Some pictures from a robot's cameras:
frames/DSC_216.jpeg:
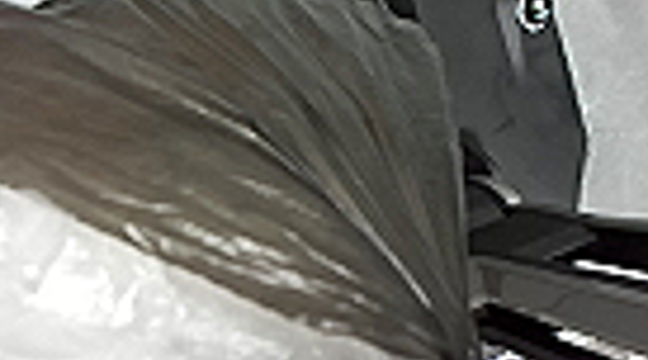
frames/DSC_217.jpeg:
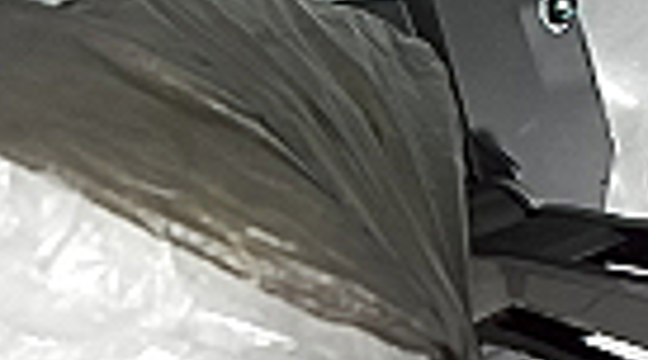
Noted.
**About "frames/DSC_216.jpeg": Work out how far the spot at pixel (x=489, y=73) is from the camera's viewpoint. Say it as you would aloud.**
twenty-two inches

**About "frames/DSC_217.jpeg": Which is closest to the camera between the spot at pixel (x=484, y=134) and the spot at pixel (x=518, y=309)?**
the spot at pixel (x=518, y=309)

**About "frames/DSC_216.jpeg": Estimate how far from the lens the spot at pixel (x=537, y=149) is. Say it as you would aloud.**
twenty-three inches

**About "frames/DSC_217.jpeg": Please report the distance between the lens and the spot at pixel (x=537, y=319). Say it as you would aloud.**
eleven inches

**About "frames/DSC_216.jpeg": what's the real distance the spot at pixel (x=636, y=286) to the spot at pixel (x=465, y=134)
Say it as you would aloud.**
fourteen inches

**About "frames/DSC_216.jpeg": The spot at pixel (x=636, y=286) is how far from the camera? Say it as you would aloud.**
eight inches

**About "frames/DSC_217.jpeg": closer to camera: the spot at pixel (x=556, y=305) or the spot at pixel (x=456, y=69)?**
the spot at pixel (x=556, y=305)

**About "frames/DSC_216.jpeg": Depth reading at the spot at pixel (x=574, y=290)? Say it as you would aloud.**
nine inches

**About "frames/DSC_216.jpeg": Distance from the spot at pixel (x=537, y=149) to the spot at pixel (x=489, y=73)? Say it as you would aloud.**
five inches

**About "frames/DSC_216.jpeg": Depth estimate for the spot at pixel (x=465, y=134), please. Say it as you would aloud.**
twenty-one inches

